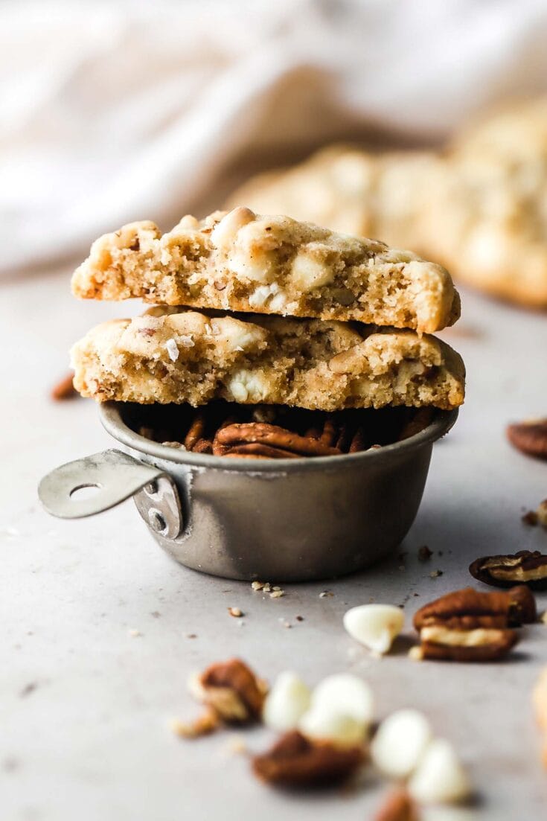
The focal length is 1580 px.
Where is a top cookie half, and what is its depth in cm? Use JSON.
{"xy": [269, 272], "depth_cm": 34.2}
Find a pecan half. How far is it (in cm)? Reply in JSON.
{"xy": [270, 438], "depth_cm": 33.9}
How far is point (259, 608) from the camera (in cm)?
34.0
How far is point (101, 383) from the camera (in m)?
0.351
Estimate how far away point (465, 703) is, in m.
0.305
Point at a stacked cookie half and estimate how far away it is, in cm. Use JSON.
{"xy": [266, 318], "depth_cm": 35.7}
